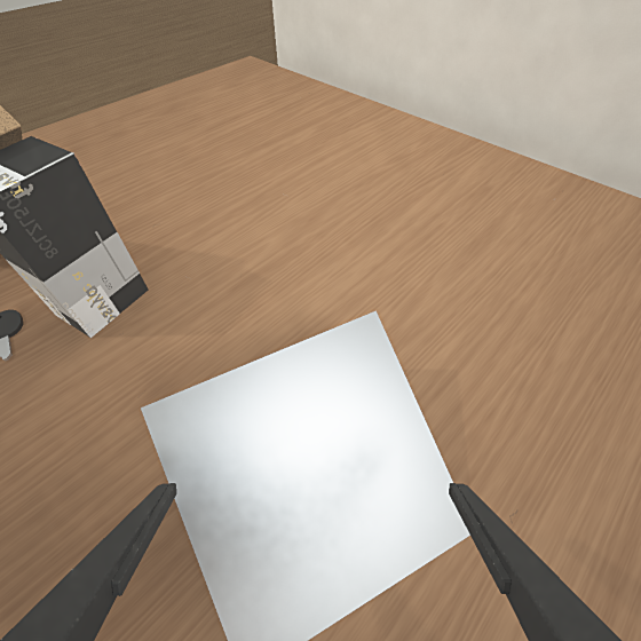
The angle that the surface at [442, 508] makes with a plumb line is 60 degrees.
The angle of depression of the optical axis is 52 degrees.
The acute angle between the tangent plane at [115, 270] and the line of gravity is 0 degrees.
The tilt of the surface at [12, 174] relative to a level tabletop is 0 degrees.
